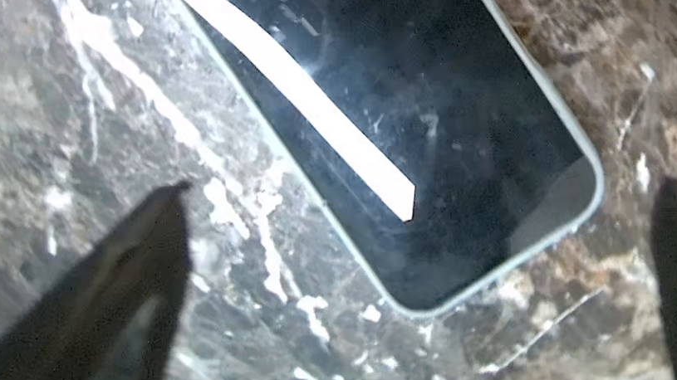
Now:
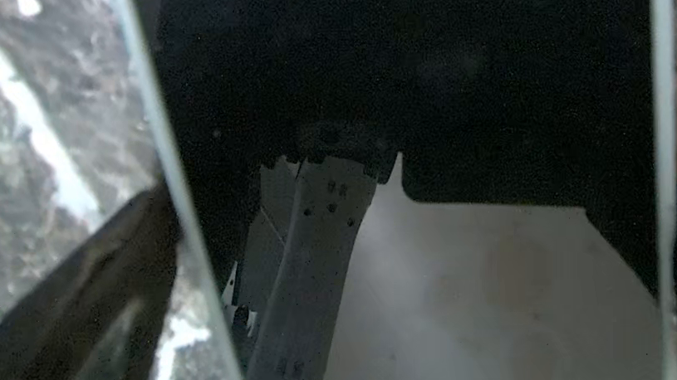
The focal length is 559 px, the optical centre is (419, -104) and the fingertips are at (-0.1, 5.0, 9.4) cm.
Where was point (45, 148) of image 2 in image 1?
[164, 109]
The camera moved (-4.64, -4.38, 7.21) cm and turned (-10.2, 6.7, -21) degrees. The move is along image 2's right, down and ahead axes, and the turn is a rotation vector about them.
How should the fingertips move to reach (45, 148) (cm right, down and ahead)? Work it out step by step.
Same point in image 1: (164, 109)
Lens distortion: small
Corrected for the turn = (164, 109) rotated by (10.2, -6.7, 21) degrees = (48, -105)
Disparity in y = -105 - 148 = -253 px
Pixels from centre = -105 - (-104) = -1 px
Depth = (focal length * move down - pixels from centre * move ahead) / disparity = (559 * (-4.38) - (-1) * 7.21) / (-253) = (-2448.42 - (-7.21)) / (-253) = -2441.21 / (-253) = 9.6 cm
Right of the camera: about -6.5 cm
Down from the camera: about 4.1 cm
From the fingertips = (right, down, depth) - fingertips = (-6.5, 4.1, 9.6) - (-0.1, 5.0, 9.4) = (-6.4, -0.9, 0.2) cm
Between the fingers? no
